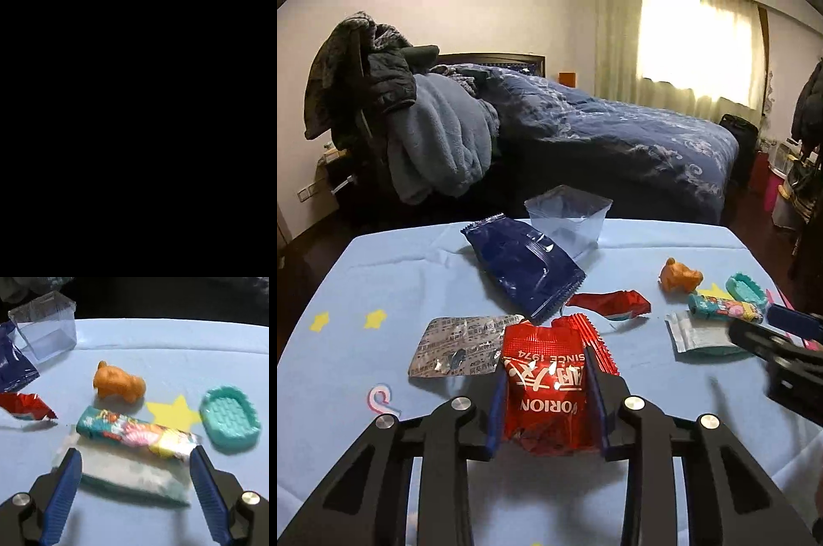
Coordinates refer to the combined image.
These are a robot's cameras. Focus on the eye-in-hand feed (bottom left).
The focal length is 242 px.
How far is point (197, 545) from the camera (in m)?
0.116
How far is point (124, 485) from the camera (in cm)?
13.6
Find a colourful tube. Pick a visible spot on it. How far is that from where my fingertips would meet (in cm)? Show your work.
Where the fingertips would meet: at (138, 457), depth ≈ 12.9 cm
Colourful tube: at (136, 432), depth ≈ 14.5 cm
Forward = object depth − fingertip depth = 14.5 − 12.9 = 1.6 cm
Right of the fingertips ≈ -0.1 cm
Down from the fingertips ≈ -1.1 cm
Distance = √(forward² + right² + down²) = √(1.6² + (-0.1)² + (-1.1)²) = 1.9 cm
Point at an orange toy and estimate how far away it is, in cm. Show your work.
Location: (120, 385)
Opposite edges: (94, 376), (142, 397)
Span in pixels = √((142 − 94)² + (397 − 376)²) = 52 px
Actual span ≈ 4.2 cm
Depth = focal length × actual span / span in pixels = 242 × 4.2 / 52 = 19.5 cm
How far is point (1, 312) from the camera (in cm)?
149.7
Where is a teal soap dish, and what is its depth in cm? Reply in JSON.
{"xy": [230, 420], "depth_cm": 17.0}
